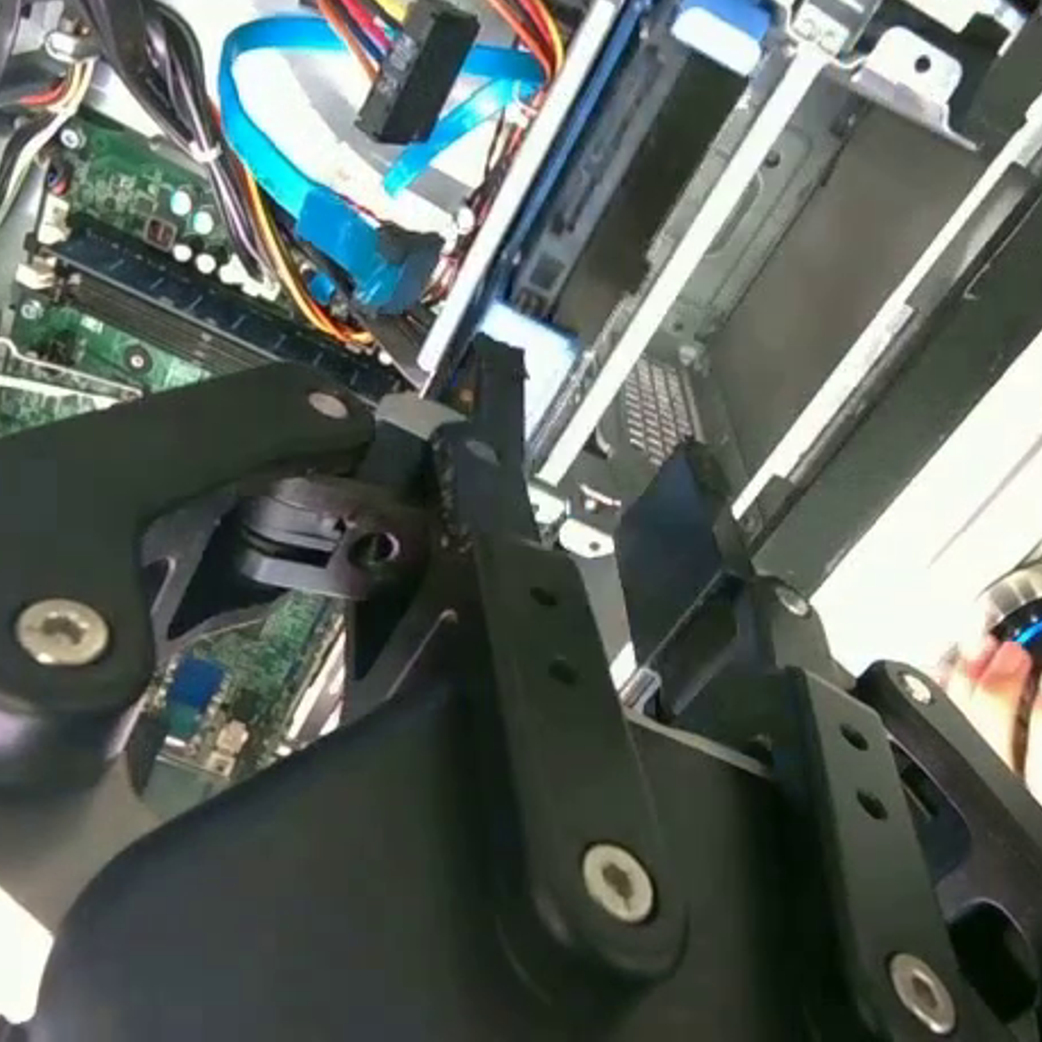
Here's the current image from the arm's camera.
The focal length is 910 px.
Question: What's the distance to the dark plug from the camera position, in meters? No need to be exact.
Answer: 0.15 m

